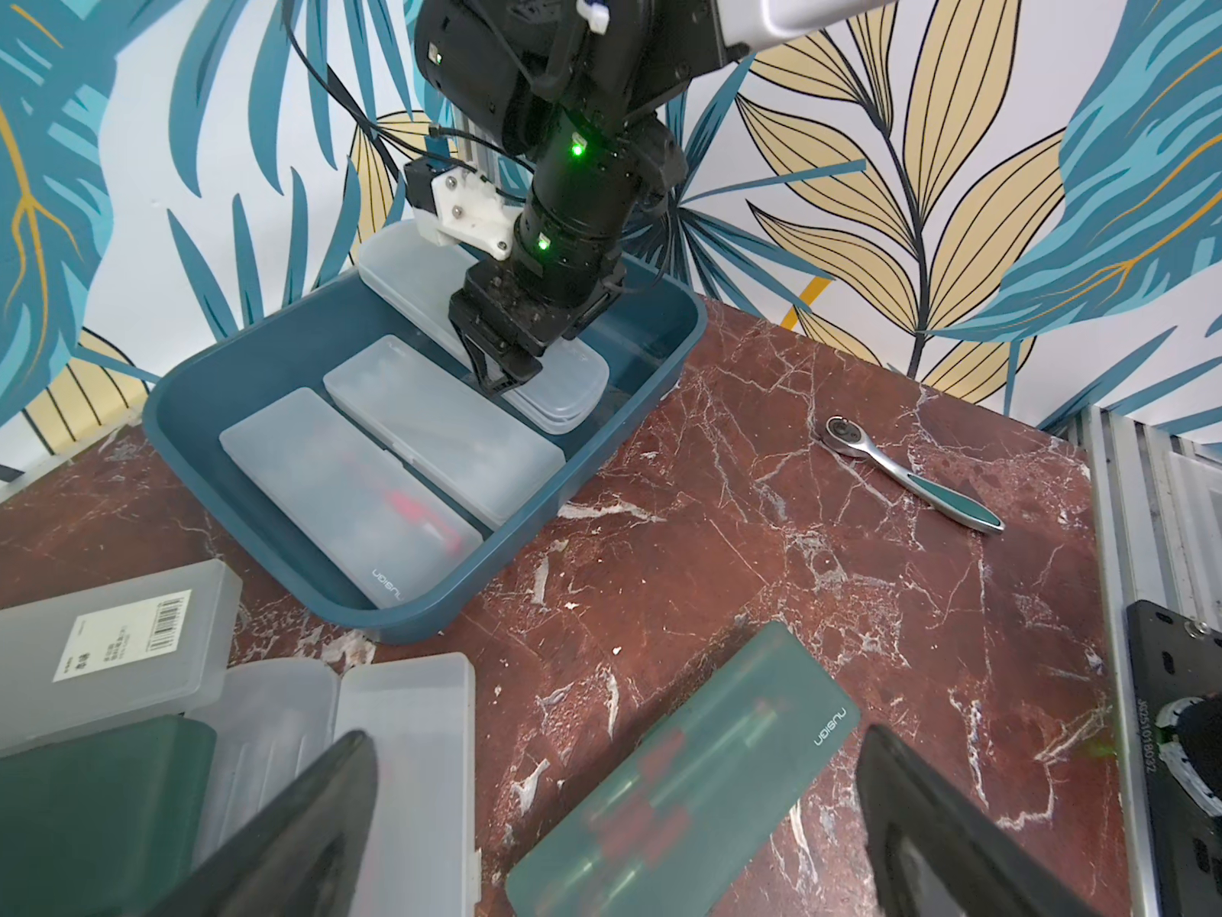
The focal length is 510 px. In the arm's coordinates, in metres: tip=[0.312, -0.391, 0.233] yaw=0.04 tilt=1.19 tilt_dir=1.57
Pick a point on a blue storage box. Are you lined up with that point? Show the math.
Blue storage box: pixel (276, 358)
Going straight down, the gripper lands at: (574, 860)
Offset right in the image ≈ -0.235 m
Offset up in the image ≈ 0.278 m
Image right, in the arm's axes = (cos(yaw), sin(yaw)) = (cos(0.04), sin(0.04)) = (0.999, 0.040)
Image up, in the arm's axes = (-sin(yaw), cos(yaw)) = (-0.040, 0.999)
Move = offset right × image right + offset up × image up = -0.235 × (0.999, 0.040) + 0.278 × (-0.040, 0.999) = (-0.246, 0.268) m
Goal = tip + move = (0.312, -0.391) + (-0.246, 0.268) = (0.066, -0.123) m
Length of the move = √((-0.246)² + 0.268²) = 0.364 m
Lined up (within 0.02 m)? 0.364 ≥ 0.02, so no
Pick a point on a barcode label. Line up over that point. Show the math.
Barcode label: pixel (134, 632)
Going straight down, the gripper lands at: (574, 860)
Offset right in the image ≈ -0.235 m
Offset up in the image ≈ 0.087 m
Image right, in the arm's axes = (cos(yaw), sin(yaw)) = (cos(0.04), sin(0.04)) = (0.999, 0.040)
Image up, in the arm's axes = (-sin(yaw), cos(yaw)) = (-0.040, 0.999)
Move = offset right × image right + offset up × image up = -0.235 × (0.999, 0.040) + 0.087 × (-0.040, 0.999) = (-0.238, 0.078) m
Goal = tip + move = (0.312, -0.391) + (-0.238, 0.078) = (0.074, -0.313) m
Length of the move = √((-0.238)² + 0.078²) = 0.250 m
Lined up already (within 0.02 m)? 0.250 ≥ 0.02, so no
